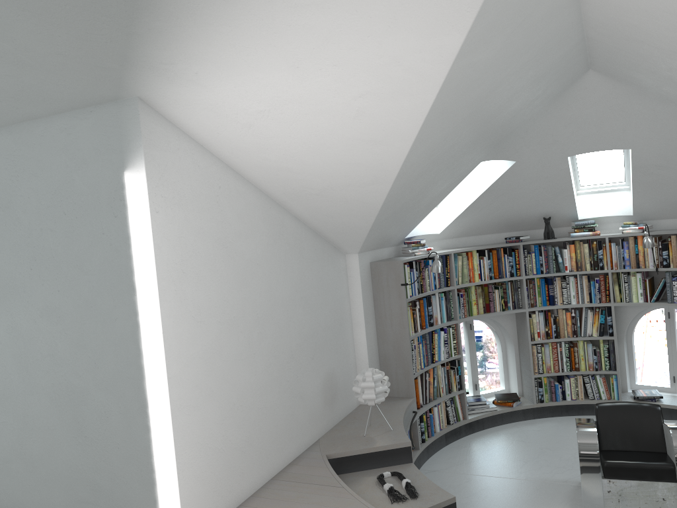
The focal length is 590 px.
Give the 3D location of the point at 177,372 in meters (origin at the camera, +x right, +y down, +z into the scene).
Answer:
(-0.94, 0.80, 3.43)

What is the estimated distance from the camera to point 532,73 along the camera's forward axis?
3883 millimetres

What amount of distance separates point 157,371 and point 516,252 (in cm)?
466

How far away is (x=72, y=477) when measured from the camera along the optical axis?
373 cm

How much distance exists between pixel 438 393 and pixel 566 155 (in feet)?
9.23

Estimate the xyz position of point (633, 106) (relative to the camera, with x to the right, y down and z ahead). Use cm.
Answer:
(257, -113, 509)

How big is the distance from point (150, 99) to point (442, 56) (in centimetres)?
166

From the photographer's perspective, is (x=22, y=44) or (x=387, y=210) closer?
(x=22, y=44)

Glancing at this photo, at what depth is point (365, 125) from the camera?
3.41 metres

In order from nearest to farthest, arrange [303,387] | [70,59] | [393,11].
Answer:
[393,11]
[70,59]
[303,387]

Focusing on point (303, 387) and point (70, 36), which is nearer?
point (70, 36)

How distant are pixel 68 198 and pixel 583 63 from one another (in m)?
3.85

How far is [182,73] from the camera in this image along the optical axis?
10.1ft

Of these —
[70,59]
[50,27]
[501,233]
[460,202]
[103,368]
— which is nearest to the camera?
[50,27]

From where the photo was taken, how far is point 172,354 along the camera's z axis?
3.40m

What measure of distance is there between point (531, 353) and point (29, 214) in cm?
539

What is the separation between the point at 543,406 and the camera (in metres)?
6.79

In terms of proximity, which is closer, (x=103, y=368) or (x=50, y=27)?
(x=50, y=27)

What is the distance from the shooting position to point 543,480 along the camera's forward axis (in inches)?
208

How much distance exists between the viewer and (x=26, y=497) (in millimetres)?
3926

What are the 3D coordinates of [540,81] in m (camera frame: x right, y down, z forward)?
(1.45, -1.11, 4.21)

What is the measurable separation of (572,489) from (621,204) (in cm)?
324

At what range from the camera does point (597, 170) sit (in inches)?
730
